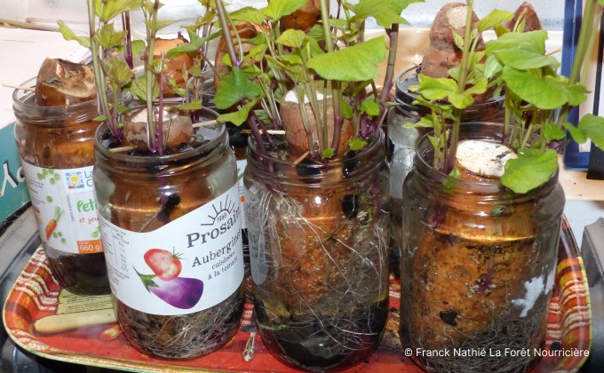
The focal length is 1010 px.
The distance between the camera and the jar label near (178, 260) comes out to 64.2 centimetres.
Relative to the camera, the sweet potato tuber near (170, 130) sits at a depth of 64.6 centimetres.
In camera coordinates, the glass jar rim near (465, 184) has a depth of 59.7 centimetres.
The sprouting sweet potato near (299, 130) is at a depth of 62.7 centimetres.
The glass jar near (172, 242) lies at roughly 63.6 centimetres from the camera.
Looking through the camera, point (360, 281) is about 66.2 centimetres away.
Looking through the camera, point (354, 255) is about 65.0 centimetres away.
